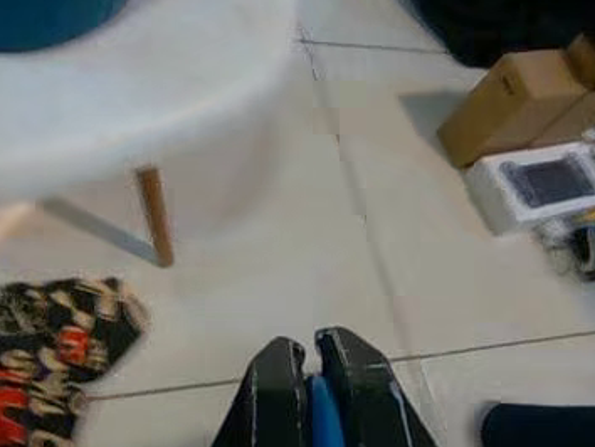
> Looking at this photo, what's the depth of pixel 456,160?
Roughly 113.8 cm.
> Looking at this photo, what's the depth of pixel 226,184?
Roughly 95.5 cm.
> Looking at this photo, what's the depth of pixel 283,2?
Roughly 57.8 cm.
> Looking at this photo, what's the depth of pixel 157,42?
Roughly 52.0 cm.
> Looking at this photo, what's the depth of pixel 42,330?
Roughly 71.9 cm.
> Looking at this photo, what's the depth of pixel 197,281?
Roughly 86.7 cm.
